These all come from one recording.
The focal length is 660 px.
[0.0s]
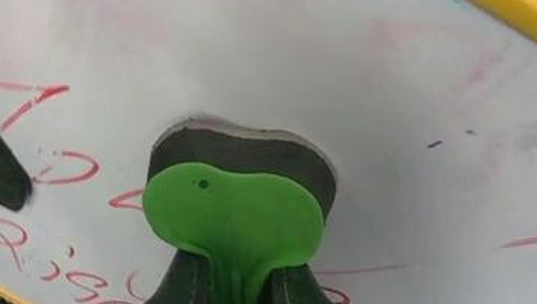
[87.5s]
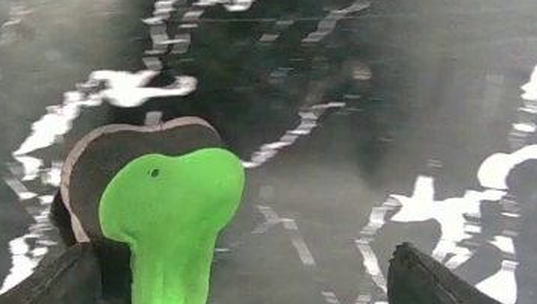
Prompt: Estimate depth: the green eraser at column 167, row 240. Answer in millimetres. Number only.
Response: 147

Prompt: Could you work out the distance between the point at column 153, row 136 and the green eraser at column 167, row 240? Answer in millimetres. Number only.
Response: 23

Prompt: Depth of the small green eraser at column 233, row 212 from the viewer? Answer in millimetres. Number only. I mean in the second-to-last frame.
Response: 121

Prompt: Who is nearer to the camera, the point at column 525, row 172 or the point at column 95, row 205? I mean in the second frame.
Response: point at column 95, row 205

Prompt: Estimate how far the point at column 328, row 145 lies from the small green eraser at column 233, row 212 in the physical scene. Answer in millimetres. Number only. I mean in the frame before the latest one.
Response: 22

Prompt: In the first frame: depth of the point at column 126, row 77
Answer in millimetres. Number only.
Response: 135

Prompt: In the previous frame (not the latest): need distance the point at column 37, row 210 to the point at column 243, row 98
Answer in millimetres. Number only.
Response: 90

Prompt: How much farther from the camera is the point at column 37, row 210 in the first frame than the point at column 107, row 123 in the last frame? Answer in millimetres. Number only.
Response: 26

